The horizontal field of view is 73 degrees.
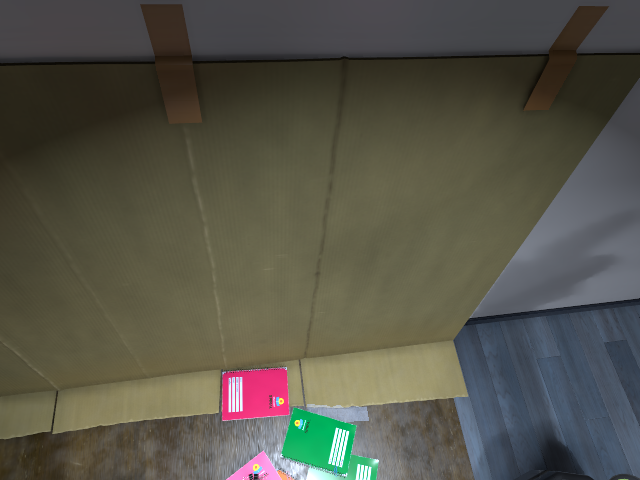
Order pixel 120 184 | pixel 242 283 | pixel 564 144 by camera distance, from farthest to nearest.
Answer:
pixel 242 283 → pixel 564 144 → pixel 120 184

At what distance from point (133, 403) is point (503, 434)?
1.717 metres

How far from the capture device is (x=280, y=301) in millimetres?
1118

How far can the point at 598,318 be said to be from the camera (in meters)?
2.441

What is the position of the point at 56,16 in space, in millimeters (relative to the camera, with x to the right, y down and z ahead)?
(-310, -263, 512)

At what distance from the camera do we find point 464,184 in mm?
876

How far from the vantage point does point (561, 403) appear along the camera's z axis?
2206 millimetres

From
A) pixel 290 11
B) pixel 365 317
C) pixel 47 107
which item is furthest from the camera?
pixel 365 317

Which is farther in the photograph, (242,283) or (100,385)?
(100,385)

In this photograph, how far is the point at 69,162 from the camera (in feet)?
2.235

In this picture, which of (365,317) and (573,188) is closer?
(573,188)

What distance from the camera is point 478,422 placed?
6.962 feet

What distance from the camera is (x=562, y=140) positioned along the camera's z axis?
822 millimetres

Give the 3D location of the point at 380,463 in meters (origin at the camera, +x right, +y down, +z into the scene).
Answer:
(0.185, 0.682, 1.325)

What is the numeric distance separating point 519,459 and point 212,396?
1570 mm

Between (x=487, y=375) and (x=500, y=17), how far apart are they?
200.8 cm

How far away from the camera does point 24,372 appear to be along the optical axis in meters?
1.196

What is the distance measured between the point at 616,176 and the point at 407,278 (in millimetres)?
570

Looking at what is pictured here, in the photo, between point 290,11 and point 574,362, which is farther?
point 574,362

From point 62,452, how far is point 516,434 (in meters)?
1.936

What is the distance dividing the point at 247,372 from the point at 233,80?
1020 millimetres

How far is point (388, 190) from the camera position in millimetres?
853

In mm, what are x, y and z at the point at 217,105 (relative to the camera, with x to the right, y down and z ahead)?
(-151, -199, 642)
